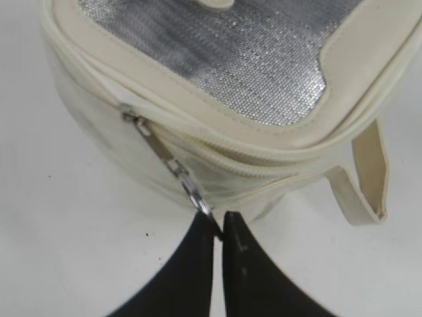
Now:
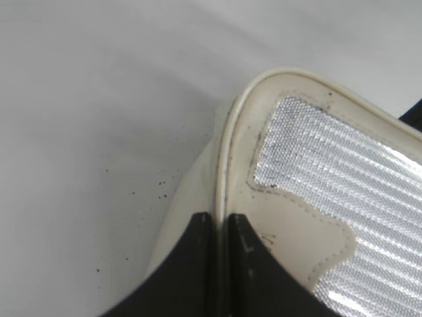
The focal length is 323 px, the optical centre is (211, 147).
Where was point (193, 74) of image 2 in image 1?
out of view
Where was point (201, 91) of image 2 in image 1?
out of view
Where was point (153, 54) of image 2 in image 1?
out of view
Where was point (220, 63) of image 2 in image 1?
out of view
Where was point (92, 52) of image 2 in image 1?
out of view
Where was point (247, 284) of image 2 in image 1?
on the gripper
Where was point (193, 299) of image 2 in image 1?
on the gripper
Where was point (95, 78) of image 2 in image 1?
out of view
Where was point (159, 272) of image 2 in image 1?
on the gripper
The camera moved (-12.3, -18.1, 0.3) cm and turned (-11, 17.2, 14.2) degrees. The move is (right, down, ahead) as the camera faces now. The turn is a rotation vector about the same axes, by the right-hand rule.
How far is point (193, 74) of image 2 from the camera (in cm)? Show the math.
In image 1: out of view, so can't triangulate
Estimated depth ≈ 30.1 cm
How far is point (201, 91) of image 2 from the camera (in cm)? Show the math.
In image 1: out of view, so can't triangulate
Estimated depth ≈ 29.8 cm
